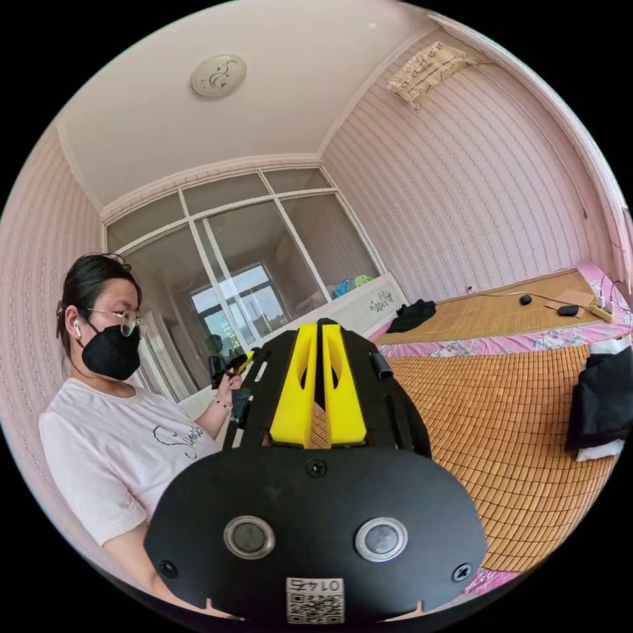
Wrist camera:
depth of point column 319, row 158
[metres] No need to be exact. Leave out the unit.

1.9

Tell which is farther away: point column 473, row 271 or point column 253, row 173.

point column 253, row 173

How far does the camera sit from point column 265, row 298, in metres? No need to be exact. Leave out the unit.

1.6

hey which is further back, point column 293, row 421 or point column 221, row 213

point column 221, row 213

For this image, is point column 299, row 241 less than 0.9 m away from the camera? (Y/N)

N

